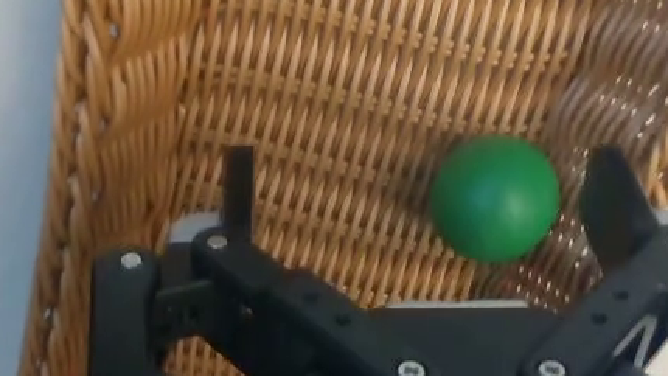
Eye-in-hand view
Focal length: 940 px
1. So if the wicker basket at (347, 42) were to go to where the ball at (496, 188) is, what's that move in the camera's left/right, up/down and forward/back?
4.8cm right, 5.0cm down, 0.9cm back.
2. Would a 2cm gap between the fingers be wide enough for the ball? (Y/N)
N.
